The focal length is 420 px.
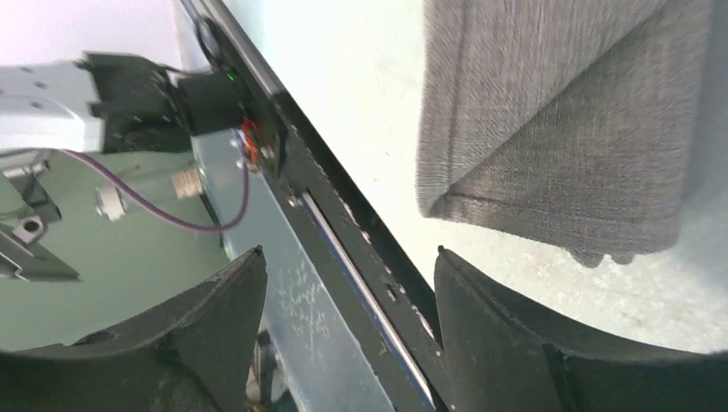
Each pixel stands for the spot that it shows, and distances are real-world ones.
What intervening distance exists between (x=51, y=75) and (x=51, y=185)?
587 mm

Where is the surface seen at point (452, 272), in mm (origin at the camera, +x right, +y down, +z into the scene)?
(26, 19, 122)

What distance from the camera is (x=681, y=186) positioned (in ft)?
0.382

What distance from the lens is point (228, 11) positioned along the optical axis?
1.424 feet

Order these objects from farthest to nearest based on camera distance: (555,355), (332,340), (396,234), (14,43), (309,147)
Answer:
(14,43) → (332,340) → (309,147) → (396,234) → (555,355)

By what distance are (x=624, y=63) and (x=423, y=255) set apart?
0.524 feet

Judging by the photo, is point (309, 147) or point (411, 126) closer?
point (411, 126)

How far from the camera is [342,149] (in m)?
0.304

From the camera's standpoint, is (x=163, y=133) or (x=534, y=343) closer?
(x=534, y=343)

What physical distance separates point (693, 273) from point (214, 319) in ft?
0.460

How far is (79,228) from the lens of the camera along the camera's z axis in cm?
89.2

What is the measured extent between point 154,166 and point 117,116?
513 millimetres

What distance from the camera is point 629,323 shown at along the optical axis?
0.153 m

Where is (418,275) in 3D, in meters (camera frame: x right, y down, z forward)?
(0.035, 0.045, 0.270)

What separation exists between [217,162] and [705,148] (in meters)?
0.683

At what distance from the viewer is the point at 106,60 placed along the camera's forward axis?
0.359 meters

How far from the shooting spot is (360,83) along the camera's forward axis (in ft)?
0.846

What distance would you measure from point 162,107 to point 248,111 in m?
0.084

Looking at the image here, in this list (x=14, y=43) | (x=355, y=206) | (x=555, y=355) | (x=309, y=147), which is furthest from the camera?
(x=14, y=43)

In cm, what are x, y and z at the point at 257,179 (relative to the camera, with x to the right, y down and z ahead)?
(-13.2, -3.3, 51.5)

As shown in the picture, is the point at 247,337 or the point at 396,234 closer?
the point at 247,337

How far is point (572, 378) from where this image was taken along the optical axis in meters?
0.057

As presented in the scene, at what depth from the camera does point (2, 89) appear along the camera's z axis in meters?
0.302
